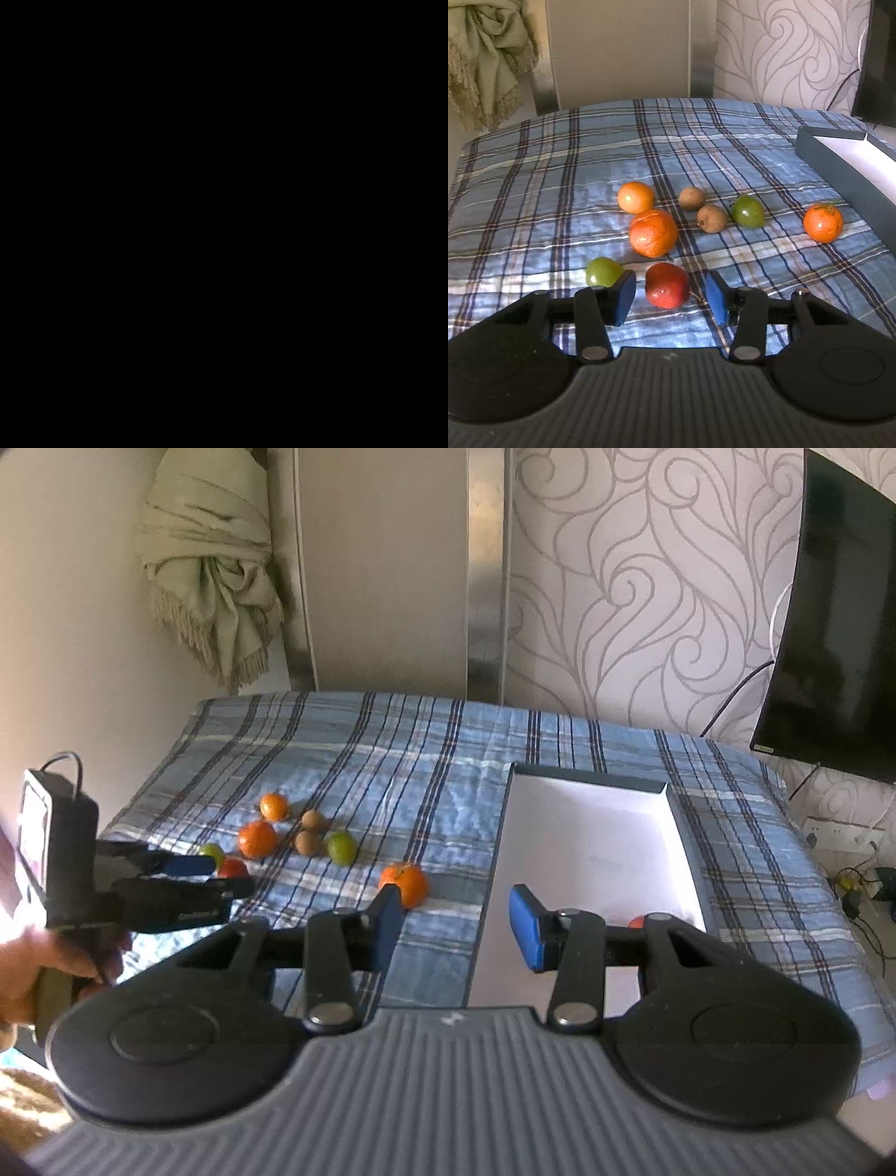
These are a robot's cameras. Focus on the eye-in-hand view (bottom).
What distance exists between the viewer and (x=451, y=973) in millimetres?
276

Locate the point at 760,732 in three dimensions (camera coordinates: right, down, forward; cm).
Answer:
(52.1, -10.1, 56.3)

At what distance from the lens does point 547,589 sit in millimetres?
604

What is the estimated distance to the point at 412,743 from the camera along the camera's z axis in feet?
1.778

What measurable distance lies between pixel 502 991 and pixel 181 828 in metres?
0.388

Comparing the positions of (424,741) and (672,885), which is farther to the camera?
(424,741)

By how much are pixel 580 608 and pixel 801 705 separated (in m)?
0.424

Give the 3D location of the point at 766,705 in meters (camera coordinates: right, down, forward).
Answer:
(0.515, -0.143, 0.533)

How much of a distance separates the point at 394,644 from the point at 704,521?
563 mm

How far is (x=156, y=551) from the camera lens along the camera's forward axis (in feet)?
1.425

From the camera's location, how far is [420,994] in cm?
26.1

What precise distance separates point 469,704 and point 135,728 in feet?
1.812

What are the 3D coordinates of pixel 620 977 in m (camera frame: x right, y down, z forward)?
(0.115, 0.128, 0.252)

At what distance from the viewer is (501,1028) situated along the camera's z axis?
0.174ft

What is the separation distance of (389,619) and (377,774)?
30.4cm

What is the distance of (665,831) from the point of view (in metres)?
0.385

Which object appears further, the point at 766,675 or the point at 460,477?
the point at 766,675

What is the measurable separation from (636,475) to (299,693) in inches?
24.92

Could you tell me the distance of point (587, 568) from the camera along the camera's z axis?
56.8cm

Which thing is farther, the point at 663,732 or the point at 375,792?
the point at 663,732

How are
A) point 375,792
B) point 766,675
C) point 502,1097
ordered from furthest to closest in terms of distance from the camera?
point 766,675
point 375,792
point 502,1097

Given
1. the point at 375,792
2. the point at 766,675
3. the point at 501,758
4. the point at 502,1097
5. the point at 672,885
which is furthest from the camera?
the point at 766,675

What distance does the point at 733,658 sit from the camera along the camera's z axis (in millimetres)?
582
